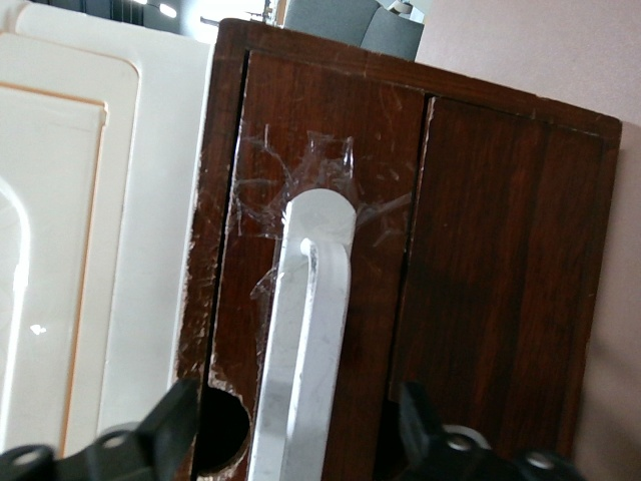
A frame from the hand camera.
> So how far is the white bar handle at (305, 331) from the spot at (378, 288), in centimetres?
5.1 cm
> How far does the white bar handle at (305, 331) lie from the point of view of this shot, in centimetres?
13.8 cm
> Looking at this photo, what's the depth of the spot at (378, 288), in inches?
7.0 in
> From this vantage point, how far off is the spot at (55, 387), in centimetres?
16.2 cm
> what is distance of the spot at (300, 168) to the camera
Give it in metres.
0.165 m
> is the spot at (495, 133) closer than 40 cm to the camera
yes
